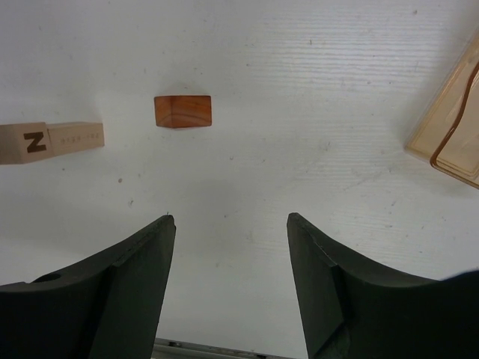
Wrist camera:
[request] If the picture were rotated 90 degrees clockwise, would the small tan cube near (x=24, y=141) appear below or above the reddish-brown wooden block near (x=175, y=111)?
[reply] above
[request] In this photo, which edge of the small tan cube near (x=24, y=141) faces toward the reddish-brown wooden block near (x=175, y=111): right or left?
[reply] right
